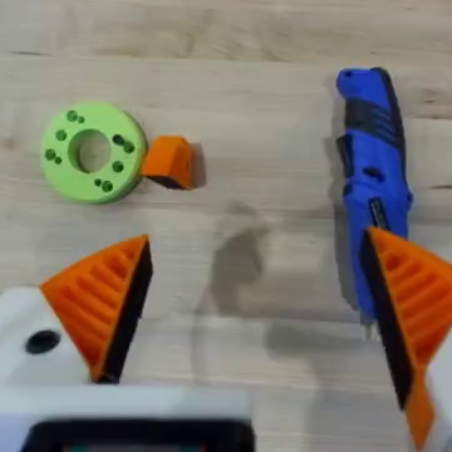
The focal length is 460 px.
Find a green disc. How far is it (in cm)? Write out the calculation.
Pixel: (102, 186)
Opposite edges: (83, 201), (102, 104)
Span in pixels = √((102 - 83)² + (201 - 104)²) = 99 px
Actual span ≈ 8.6 cm
Distance from the camera = focal length · actual span / span in pixels = 460 · 8.6 / 99 = 40.0 cm
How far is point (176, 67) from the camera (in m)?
0.42
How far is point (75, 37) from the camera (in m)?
0.42
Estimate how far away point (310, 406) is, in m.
0.40
